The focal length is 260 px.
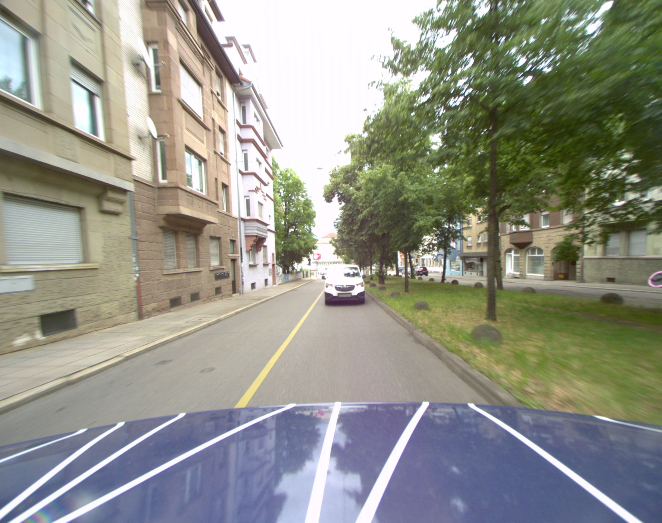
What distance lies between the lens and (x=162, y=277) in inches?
388

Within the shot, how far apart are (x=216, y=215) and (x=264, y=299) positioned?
5.41 metres

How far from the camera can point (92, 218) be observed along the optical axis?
7265 mm

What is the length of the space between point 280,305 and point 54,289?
8.12 metres

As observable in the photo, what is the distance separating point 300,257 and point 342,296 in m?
30.2

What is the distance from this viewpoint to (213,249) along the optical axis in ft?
47.3

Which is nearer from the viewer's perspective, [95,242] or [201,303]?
[95,242]

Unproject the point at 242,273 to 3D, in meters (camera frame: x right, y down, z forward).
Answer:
(-6.22, 0.82, 17.73)

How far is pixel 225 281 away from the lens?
1516cm

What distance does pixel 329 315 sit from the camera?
9.43 metres

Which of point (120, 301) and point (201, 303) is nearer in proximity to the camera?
point (120, 301)

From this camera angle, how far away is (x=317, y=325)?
7.87 meters

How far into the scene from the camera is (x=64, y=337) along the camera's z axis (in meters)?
6.30

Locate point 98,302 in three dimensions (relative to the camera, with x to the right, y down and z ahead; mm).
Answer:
(-6527, 1157, 7259)

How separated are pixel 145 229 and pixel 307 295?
34.3 feet

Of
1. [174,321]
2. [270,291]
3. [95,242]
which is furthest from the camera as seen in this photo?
[270,291]

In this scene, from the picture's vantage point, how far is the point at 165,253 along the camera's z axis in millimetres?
10458

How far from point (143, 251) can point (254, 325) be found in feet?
15.1

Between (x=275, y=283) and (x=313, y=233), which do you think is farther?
(x=313, y=233)

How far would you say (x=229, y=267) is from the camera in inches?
620

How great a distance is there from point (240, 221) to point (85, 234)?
35.2ft

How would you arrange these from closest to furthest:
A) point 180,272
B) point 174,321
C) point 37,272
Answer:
point 37,272 → point 174,321 → point 180,272

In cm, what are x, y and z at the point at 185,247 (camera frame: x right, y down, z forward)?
(-668, -60, 1183)
